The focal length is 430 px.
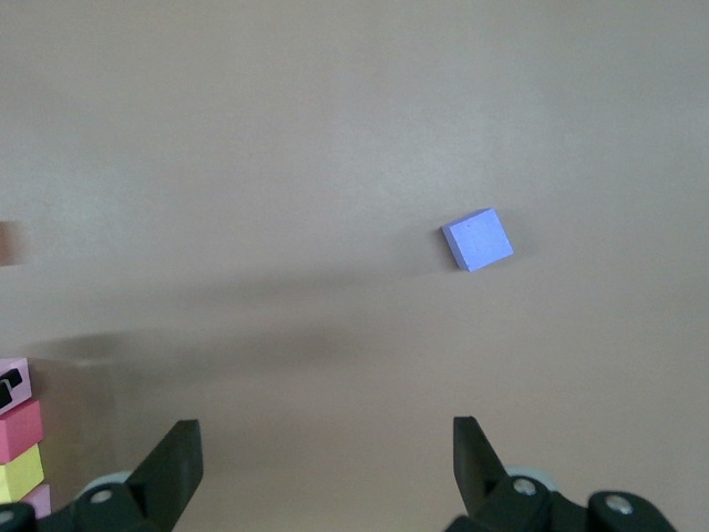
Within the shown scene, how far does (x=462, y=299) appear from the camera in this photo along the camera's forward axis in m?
0.589

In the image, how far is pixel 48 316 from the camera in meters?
0.602

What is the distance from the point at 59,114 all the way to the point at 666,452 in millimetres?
966

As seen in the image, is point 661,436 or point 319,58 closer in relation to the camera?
point 319,58

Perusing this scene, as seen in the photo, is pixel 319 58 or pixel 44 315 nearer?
pixel 319 58

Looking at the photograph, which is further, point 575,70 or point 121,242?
point 121,242

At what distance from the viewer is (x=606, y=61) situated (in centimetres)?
54.7

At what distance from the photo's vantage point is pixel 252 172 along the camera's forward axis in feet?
1.878

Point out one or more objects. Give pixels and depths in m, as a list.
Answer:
- yellow block (20, 474): 0.581 m
- red block (19, 429): 0.580 m
- purple block (479, 241): 0.520 m

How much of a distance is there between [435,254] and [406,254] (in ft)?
0.133

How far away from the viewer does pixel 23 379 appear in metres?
0.602

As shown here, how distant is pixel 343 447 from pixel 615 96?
0.602 metres

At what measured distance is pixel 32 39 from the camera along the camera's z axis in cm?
55.6

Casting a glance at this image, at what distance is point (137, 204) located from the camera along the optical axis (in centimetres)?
58.0

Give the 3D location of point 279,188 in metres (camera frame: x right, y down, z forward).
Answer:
(-0.104, -0.105, 0.574)

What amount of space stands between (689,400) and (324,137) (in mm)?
628

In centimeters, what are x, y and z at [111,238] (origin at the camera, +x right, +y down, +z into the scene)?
(-33.9, -4.0, 58.7)

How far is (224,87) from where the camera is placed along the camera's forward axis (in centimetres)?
55.9
